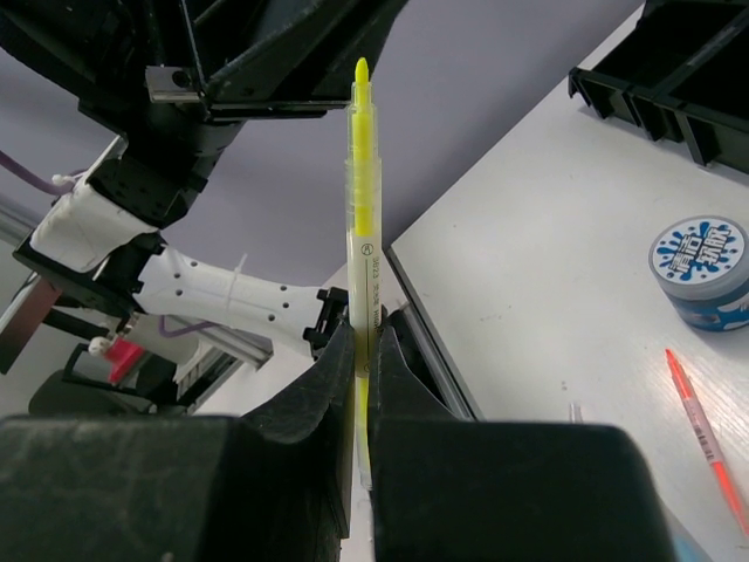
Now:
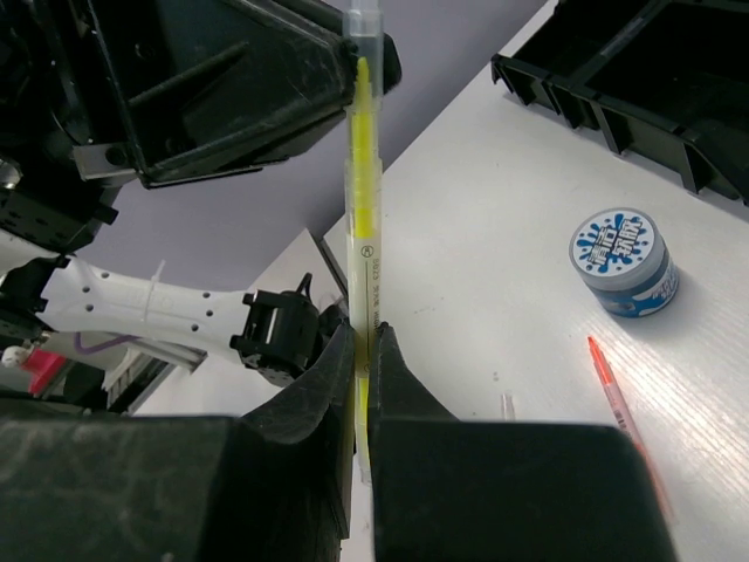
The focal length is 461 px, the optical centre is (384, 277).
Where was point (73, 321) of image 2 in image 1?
[163, 304]
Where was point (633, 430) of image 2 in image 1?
[715, 447]
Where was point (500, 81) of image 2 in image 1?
[577, 94]
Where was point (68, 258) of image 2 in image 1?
[163, 245]
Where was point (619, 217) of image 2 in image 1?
[705, 225]
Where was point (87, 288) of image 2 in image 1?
[178, 274]
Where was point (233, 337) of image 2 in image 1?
[306, 329]
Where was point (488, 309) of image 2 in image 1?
[558, 318]
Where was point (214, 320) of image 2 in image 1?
[290, 312]
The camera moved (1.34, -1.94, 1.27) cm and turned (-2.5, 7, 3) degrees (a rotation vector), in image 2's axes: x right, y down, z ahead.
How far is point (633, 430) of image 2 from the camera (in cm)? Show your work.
In image 1: (715, 447)
Lens distortion: small
Without the rotation = (715, 447) rotated by (2.5, -7, -3) degrees = (639, 398)
Shift in y = 398 − 430 = -32 px
Pixels from centre = 398 − 277 = 121 px
Depth = (focal length × move down − pixels from centre × move ahead) ÷ shift = (461 × (-1.94) − 121 × 1.27) ÷ (-32) = (-894.34 − 153.67) ÷ (-32) = -1048.01 ÷ (-32) = 32.8 cm
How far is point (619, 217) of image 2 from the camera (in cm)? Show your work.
In image 1: (705, 225)
Lens distortion: small
Without the rotation = (705, 225) rotated by (2.5, -7, -3) degrees = (626, 195)
Shift in y = 195 − 217 = -22 px
Pixels from centre = 195 − 277 = -82 px
Depth = (focal length × move down − pixels from centre × move ahead) ÷ shift = (461 × (-1.94) − (-82) × 1.27) ÷ (-22) = (-894.34 − (-104.14)) ÷ (-22) = -790.2 ÷ (-22) = 35.9 cm
